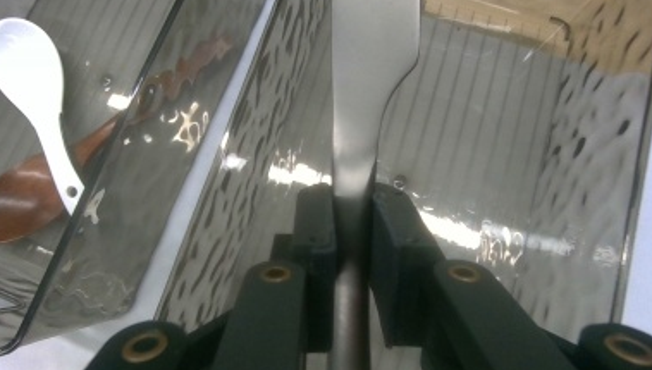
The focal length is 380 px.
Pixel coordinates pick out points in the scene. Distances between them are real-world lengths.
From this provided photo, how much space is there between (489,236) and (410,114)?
0.082 meters

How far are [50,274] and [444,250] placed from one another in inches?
7.22

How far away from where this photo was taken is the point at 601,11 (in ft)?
0.667

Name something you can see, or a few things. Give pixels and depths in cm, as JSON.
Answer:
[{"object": "white spoon", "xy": [33, 85], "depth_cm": 21.7}, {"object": "metal table knife", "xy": [365, 85], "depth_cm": 8.8}, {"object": "brown spoon", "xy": [28, 195], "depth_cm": 19.8}]

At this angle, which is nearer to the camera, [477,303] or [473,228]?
[477,303]

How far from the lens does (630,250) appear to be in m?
0.134

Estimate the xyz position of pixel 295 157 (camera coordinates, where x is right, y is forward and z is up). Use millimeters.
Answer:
(-18, 220, 16)

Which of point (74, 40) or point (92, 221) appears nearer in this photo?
point (92, 221)

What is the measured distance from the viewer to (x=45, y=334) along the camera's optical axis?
147mm

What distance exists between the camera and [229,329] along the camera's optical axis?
55 millimetres

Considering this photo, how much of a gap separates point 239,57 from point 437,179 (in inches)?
5.49

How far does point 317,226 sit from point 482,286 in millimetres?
35

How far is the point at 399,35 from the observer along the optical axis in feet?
0.282

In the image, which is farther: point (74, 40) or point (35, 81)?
point (74, 40)

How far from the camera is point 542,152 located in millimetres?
215

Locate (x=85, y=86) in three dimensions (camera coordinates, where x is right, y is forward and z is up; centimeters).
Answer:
(-15.3, 23.2, 6.2)

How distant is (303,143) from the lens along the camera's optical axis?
22.2cm

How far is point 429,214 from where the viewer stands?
0.690ft
